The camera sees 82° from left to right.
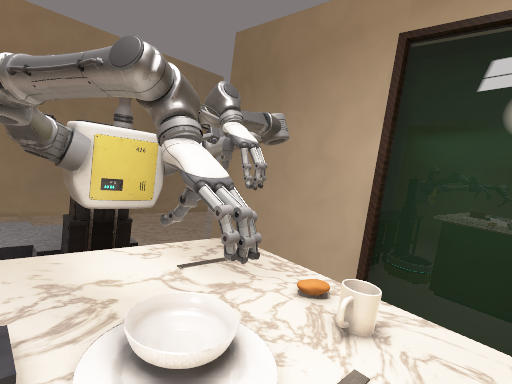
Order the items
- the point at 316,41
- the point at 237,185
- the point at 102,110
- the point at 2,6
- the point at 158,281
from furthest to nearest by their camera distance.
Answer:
the point at 102,110 > the point at 2,6 > the point at 237,185 > the point at 316,41 > the point at 158,281

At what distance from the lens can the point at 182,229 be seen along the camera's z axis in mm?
4700

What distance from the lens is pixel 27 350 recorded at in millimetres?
429

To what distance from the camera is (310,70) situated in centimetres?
278.6

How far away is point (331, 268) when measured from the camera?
8.426 feet

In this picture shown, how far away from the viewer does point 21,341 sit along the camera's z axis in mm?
446

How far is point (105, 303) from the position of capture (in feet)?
1.911

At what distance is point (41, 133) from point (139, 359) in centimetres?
59.9

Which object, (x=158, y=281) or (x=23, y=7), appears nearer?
(x=158, y=281)

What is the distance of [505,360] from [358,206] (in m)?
1.877

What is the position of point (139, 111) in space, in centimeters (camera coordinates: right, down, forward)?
(-202.3, -139.8, 509.5)

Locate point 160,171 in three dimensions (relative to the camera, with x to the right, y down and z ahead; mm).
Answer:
(-364, -78, 1117)

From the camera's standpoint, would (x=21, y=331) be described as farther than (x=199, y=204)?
No

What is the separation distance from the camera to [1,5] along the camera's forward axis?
12.150ft

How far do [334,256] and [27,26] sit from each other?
4833mm

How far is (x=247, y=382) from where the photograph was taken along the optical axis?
0.407 meters

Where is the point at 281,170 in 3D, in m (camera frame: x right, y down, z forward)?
(0.261, -0.220, 3.007)

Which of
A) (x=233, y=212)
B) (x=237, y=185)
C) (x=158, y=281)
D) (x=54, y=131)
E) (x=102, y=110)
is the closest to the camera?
(x=233, y=212)

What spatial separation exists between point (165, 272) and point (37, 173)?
4.567 m

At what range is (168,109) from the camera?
1.337 ft

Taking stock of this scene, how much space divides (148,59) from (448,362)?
27.98 inches

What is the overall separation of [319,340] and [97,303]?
43.8 centimetres

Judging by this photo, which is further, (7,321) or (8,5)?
(8,5)
